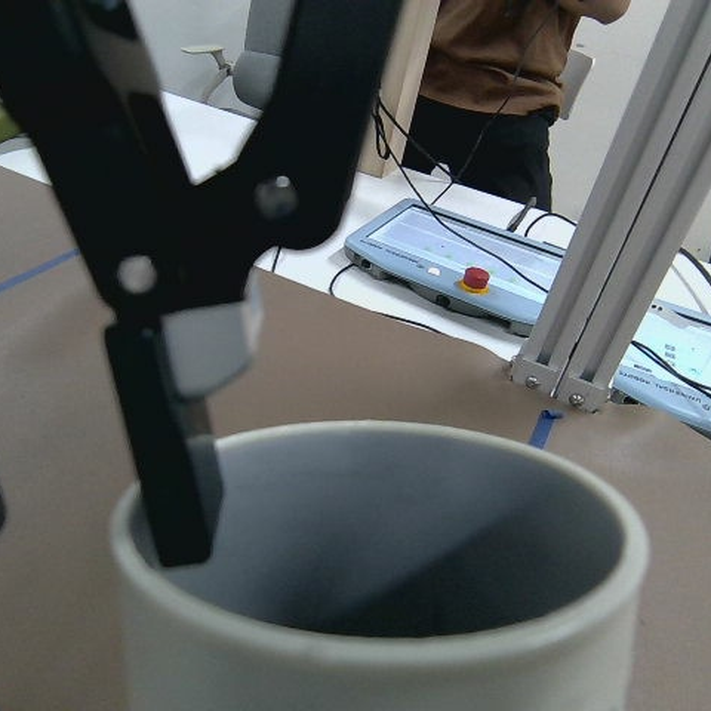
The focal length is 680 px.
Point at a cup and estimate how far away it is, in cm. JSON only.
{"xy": [399, 566], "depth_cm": 15.3}
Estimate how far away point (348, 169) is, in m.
0.096
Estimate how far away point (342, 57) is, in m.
0.089
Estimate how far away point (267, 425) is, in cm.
43.9
